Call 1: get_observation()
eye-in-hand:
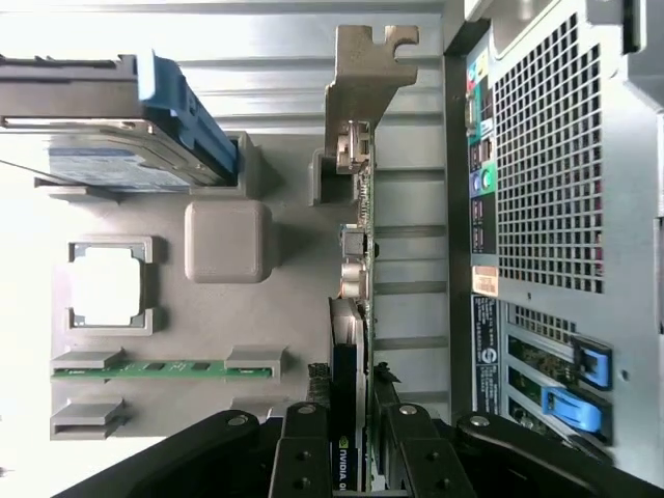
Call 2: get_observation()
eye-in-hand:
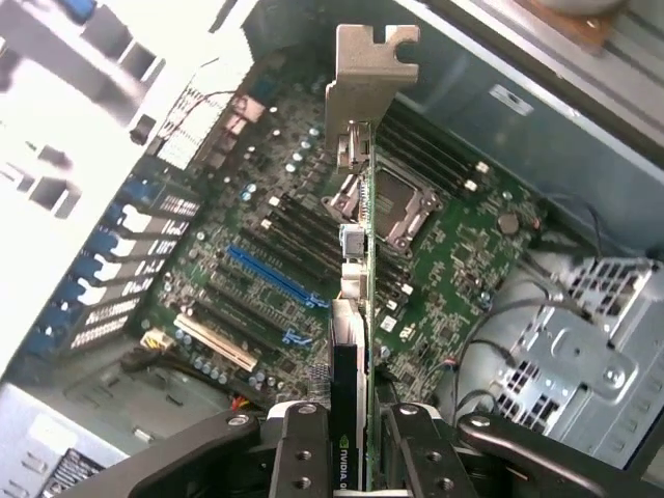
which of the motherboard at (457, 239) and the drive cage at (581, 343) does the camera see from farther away the motherboard
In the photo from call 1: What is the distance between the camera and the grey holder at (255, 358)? around 10.3 inches
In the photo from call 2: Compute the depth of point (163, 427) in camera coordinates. around 11.6 inches
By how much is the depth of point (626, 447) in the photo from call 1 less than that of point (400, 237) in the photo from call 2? 9.9 inches
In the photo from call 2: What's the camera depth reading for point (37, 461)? around 9.7 inches
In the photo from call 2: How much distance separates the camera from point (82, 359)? around 12.2 inches
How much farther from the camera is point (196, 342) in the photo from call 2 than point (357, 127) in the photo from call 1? 9.8 inches
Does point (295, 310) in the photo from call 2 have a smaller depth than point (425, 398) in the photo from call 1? nope
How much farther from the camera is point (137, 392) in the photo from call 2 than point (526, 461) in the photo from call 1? 9.0 inches
